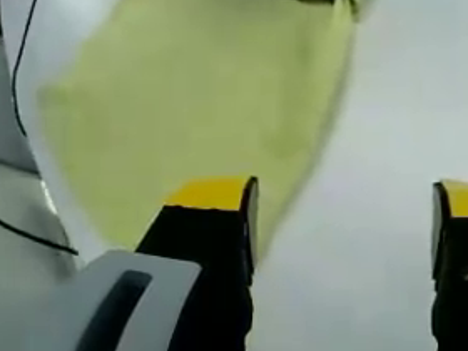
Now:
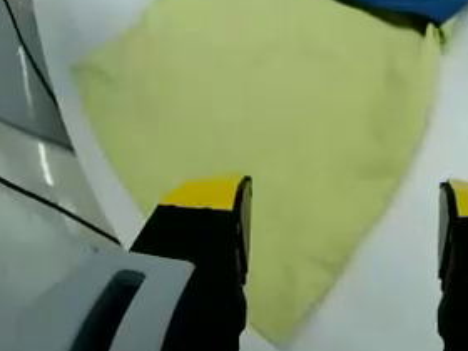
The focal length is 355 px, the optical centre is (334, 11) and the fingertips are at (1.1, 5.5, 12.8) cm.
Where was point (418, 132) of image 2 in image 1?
[328, 101]
